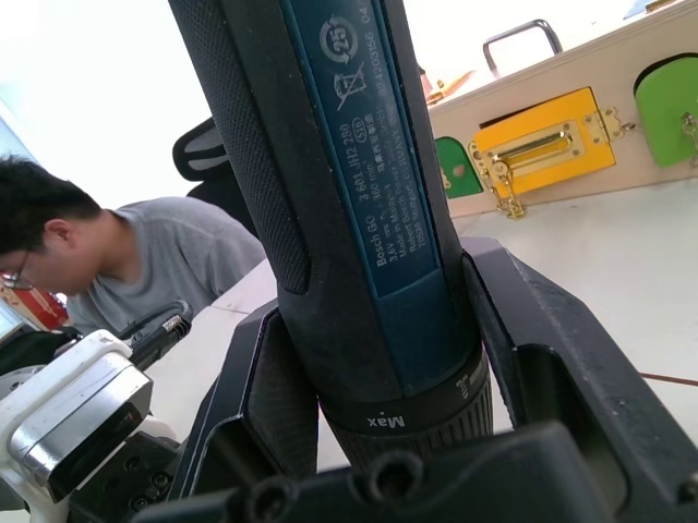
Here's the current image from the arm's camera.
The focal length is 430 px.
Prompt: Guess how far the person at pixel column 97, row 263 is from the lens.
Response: 83.4 cm

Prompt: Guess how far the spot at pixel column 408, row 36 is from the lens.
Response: 6.2 cm

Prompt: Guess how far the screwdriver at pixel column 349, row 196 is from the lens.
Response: 6.1 cm

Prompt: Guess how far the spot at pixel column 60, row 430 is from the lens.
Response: 12.0 cm

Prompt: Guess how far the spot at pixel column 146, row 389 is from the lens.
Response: 13.9 cm

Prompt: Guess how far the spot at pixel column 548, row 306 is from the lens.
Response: 6.2 cm

